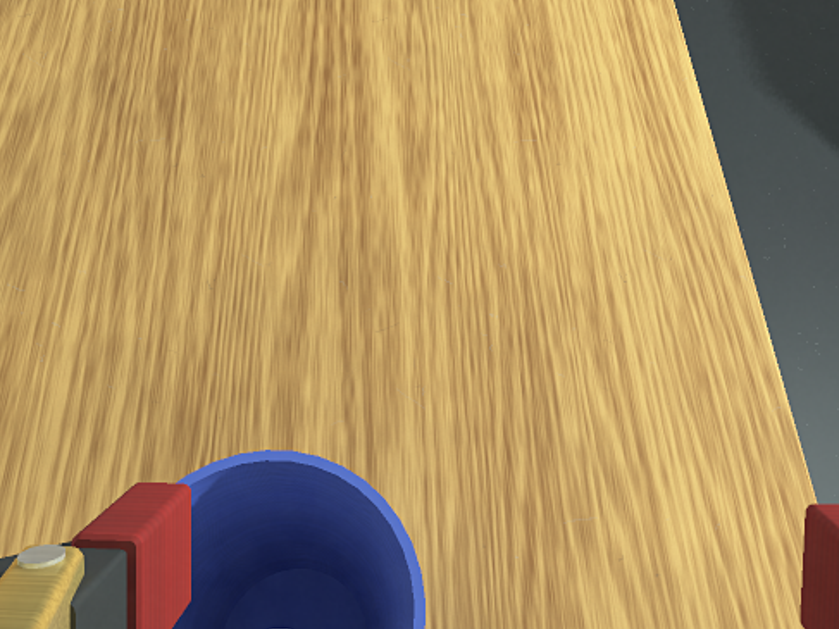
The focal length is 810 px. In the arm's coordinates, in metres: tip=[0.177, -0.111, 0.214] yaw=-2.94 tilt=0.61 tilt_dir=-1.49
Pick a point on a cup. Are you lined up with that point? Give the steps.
Cup: pixel (293, 554)
Where the gripper would land if lowered straight down: below the picture
Error right in the picture ≈ -0.049 m
Error up in the picture ≈ 0.032 m
Picture right, in the arm's axes = (cos(yaw), sin(yaw)) = (cos(-2.94), sin(-2.94)) = (-0.980, -0.200)
Picture up, in the arm's axes = (-sin(yaw), cos(yaw)) = (0.200, -0.980)
Move = error right × picture right + error up × picture up = -0.049 × (-0.980, -0.200) + 0.032 × (0.200, -0.980) = (0.054, -0.022) m
New position = tip + move = (0.177, -0.111) + (0.054, -0.022) = (0.231, -0.133) m
Distance to move = √(0.054² + (-0.022)²) = 0.058 m
Lined up (within 0.02 m)? 0.058 ≥ 0.02, so no
